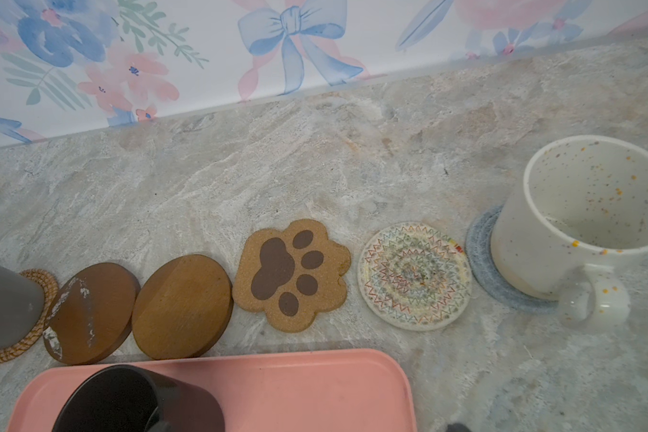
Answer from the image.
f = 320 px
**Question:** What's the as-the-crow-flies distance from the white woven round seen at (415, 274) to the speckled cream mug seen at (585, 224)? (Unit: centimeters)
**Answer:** The white woven round and the speckled cream mug are 14.6 cm apart.

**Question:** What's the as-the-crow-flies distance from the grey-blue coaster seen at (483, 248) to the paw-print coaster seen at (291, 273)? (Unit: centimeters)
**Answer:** The grey-blue coaster seen at (483, 248) and the paw-print coaster seen at (291, 273) are 18.7 cm apart.

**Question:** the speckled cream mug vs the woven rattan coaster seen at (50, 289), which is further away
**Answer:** Of the speckled cream mug and the woven rattan coaster seen at (50, 289), the more distant from the viewpoint is the woven rattan coaster.

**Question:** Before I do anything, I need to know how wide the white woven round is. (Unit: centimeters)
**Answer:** Width-wise, the white woven round comes in at 10.4 cm.

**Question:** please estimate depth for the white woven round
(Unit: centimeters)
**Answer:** Relative to the camera, the white woven round sits at a depth of 30.7 cm.

